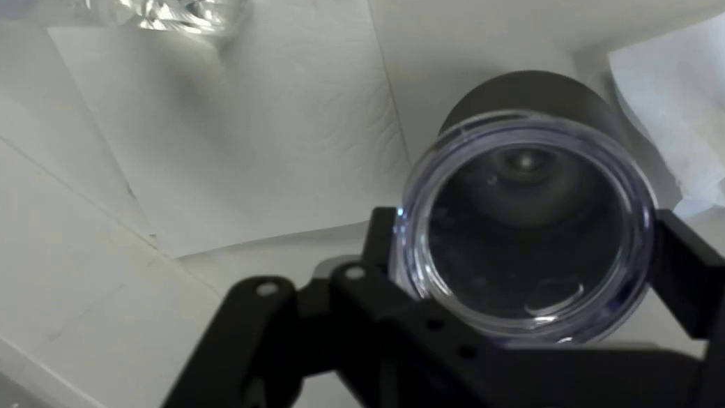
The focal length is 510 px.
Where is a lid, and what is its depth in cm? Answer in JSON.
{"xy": [525, 239], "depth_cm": 18.4}
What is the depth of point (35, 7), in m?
0.17
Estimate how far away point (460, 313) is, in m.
0.17
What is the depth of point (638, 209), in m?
0.16
